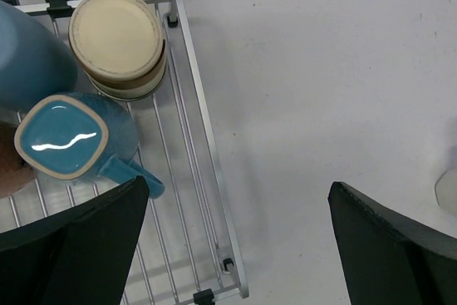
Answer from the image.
### Across the image, toward the light blue cup at (77, 135), which way does the mug at (8, 173) need to go? Left or right?
right

### Along the gripper's pointing axis, does a displacement of 2 centimetres leave the fingertips short of the plane level with the mug at (8, 173)?
Yes

